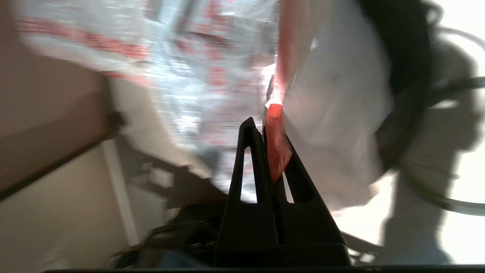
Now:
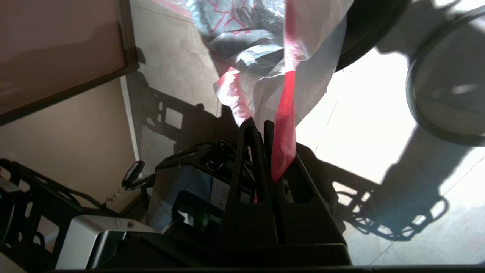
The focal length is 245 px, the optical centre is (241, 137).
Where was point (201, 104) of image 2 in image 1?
[186, 166]
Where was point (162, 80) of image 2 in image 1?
[146, 142]
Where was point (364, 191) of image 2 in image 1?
[363, 252]
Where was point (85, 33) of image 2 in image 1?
[62, 110]
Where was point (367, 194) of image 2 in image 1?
[367, 255]
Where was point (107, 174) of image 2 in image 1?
[95, 236]
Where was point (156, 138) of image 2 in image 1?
[144, 196]
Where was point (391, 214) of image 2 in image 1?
out of view
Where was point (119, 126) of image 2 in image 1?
[106, 185]
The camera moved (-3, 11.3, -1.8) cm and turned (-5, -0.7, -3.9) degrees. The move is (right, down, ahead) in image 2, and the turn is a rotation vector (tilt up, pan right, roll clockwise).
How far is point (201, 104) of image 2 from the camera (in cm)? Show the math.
Same point in image 1: (186, 166)
Lens distortion: small
With the camera's turn undone = (186, 166) rotated by (5, 0.7, 3.9) degrees = (188, 141)
Disparity in y = 141 - 104 = 37 px
Pixels from centre = 141 - 137 = 4 px
Depth = (focal length * move down - pixels from centre * move ahead) / disparity = (245 * 11.3 - 4 * (-1.8)) / 37 = (2768.5 - (-7.2)) / 37 = 2775.7 / 37 = 75.0 cm
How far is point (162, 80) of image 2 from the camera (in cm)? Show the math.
Same point in image 1: (146, 142)
Lens distortion: small
With the camera's turn undone = (146, 142) rotated by (5, 0.7, 3.9) degrees = (150, 114)
Disparity in y = 114 - 80 = 34 px
Pixels from centre = 114 - 137 = -23 px
Depth = (focal length * move down - pixels from centre * move ahead) / disparity = (245 * 11.3 - (-23) * (-1.8)) / 34 = (2768.5 - 41.4) / 34 = 2727.1 / 34 = 80.2 cm
